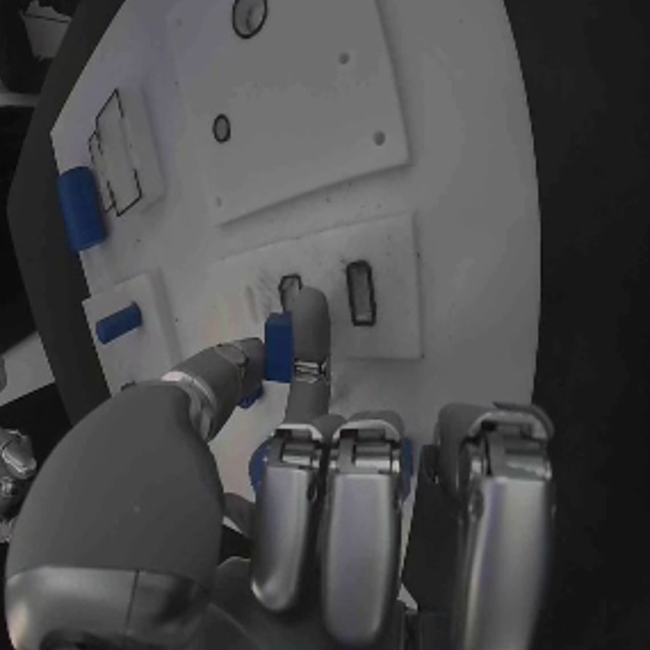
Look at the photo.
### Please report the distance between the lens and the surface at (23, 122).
Somewhere near 35.5 in.

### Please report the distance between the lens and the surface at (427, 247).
Somewhere near 5.3 in.

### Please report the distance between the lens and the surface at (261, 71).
Somewhere near 5.2 in.

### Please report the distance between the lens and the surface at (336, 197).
Somewhere near 5.7 in.

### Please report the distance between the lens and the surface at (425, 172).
Somewhere near 5.0 in.

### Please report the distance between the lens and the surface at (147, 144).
Somewhere near 7.0 in.

